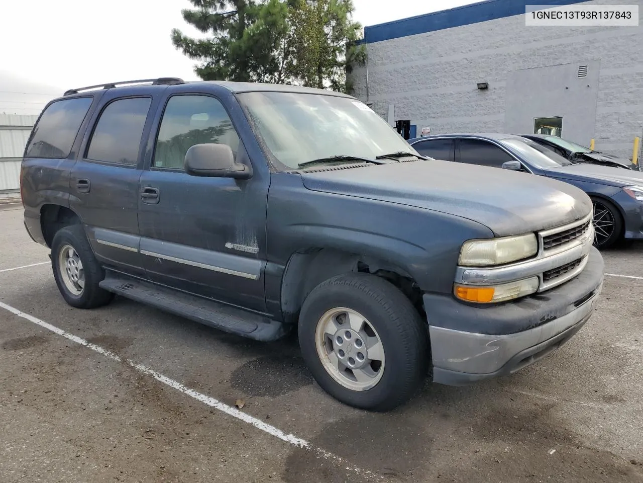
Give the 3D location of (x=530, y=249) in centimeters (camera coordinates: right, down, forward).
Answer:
(108, 4, 263)

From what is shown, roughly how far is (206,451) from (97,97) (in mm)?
3440

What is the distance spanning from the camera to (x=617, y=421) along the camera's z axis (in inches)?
113

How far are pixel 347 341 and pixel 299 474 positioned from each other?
2.58 ft

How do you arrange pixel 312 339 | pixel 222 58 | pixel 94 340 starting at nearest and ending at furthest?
pixel 312 339 → pixel 94 340 → pixel 222 58

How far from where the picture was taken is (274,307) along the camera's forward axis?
330 cm

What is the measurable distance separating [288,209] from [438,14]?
1835 centimetres

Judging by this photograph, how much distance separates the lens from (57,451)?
8.74 feet

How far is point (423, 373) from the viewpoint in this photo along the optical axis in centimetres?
277

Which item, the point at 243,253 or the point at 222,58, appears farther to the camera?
the point at 222,58

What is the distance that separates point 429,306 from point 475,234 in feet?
1.41

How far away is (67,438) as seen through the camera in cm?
278

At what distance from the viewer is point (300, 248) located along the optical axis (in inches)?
121

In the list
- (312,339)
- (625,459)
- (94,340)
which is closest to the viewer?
(625,459)

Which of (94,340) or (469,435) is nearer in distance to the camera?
(469,435)

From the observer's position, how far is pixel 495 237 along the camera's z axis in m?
2.46

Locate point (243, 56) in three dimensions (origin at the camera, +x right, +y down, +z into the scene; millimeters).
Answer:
(-3173, -7499, 20625)

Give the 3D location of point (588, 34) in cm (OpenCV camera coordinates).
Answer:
(824, -637, 1567)

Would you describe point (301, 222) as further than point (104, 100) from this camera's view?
No

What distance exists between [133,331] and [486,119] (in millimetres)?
16742

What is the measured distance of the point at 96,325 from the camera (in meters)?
4.53

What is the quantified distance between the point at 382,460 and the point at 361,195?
1.38m

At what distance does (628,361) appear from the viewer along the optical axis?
3594 millimetres
